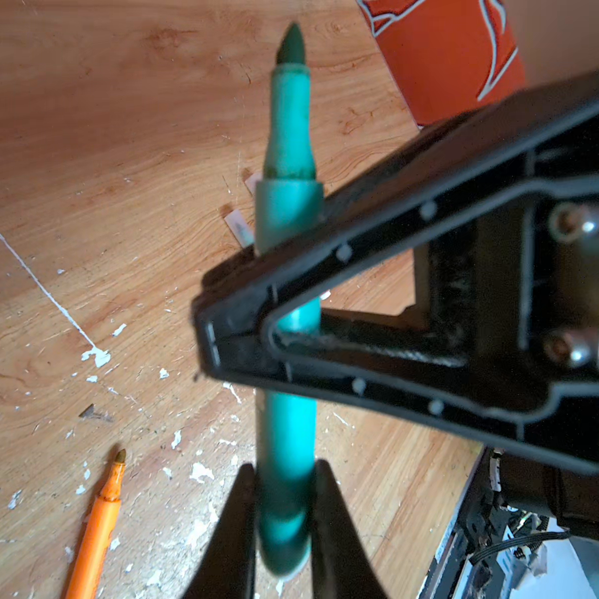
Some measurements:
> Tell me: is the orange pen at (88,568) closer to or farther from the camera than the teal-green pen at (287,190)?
farther
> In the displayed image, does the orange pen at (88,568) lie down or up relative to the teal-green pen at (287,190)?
down
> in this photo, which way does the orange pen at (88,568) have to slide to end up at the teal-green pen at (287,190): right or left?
right
